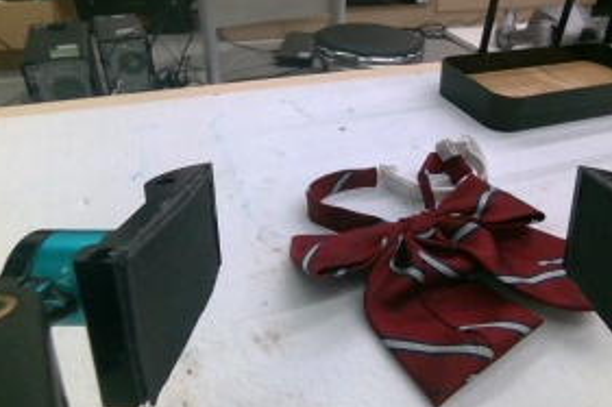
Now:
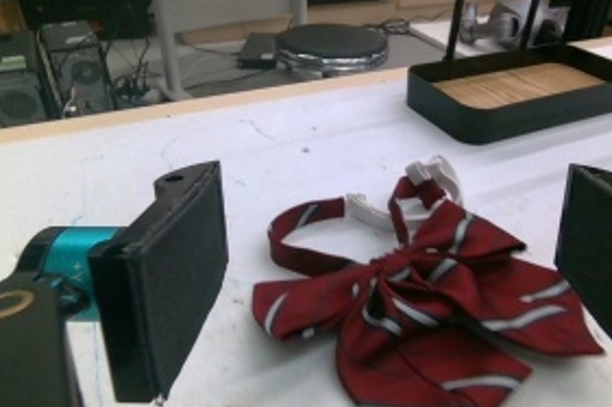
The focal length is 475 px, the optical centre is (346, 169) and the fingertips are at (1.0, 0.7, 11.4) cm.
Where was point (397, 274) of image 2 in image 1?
[423, 233]
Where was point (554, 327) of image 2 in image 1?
[566, 285]
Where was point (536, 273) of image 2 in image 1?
[553, 241]
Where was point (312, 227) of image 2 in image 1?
[346, 193]
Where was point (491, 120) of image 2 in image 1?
[520, 109]
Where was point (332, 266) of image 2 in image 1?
[363, 223]
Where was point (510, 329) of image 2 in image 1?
[525, 284]
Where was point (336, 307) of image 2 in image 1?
[366, 255]
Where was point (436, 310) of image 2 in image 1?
[457, 263]
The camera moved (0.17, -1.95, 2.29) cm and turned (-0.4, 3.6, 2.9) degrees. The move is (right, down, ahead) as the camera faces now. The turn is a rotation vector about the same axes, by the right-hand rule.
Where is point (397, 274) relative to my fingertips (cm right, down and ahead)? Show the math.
In image 1: (423, 233)
Lens distortion: small
With the camera's turn undone = (423, 233) rotated by (0.4, -3.6, -2.9) degrees = (396, 226)
Disparity in y = 226 - 274 = -48 px
Pixels from centre = 226 - 169 = 57 px
Depth = (focal length * move down - pixels from centre * move ahead) / disparity = (475 * (-1.95) - 57 * 2.29) / (-48) = (-926.25 - 130.53) / (-48) = -1056.78 / (-48) = 22.0 cm
Right of the camera = (x - centre x) * depth / focal length = (397 - 346) * 22.0 / 475 = 2.4 cm
Down from the camera = (y - centre y) * depth / focal length = (274 - 169) * 22.0 / 475 = 4.9 cm
Offset = (right, down, depth) - fingertips = (2.4, 4.9, 22.0) - (1.0, 0.7, 11.4) = (1.4, 4.2, 10.6) cm
Is that point where the fingertips would close? no
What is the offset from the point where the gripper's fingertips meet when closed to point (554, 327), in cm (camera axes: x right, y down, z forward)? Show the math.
In image 1: (566, 285)
Lens distortion: small
With the camera's turn undone = (566, 285) rotated by (0.4, -3.6, -2.9) degrees = (536, 268)
Disparity in y = 268 - 327 = -59 px
Pixels from centre = 268 - 169 = 99 px
Depth = (focal length * move down - pixels from centre * move ahead) / disparity = (475 * (-1.95) - 99 * 2.29) / (-59) = (-926.25 - 226.71) / (-59) = -1152.96 / (-59) = 19.5 cm
Right of the camera = (x - centre x) * depth / focal length = (554 - 346) * 19.5 / 475 = 8.5 cm
Down from the camera = (y - centre y) * depth / focal length = (327 - 169) * 19.5 / 475 = 6.5 cm
Offset = (right, down, depth) - fingertips = (8.5, 6.5, 19.5) - (1.0, 0.7, 11.4) = (7.5, 5.8, 8.1) cm
Is that point where the fingertips would close? no
